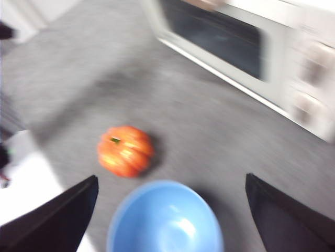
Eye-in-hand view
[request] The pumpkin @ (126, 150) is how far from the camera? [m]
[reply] Around 0.364 m.
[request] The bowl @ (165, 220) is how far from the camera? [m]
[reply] Around 0.338 m.
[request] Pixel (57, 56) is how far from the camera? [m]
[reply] Around 0.633 m.
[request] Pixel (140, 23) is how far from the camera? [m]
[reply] Around 0.608 m.
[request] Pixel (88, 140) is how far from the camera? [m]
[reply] Around 0.458 m.
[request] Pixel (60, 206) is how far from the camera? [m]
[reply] Around 0.089 m.
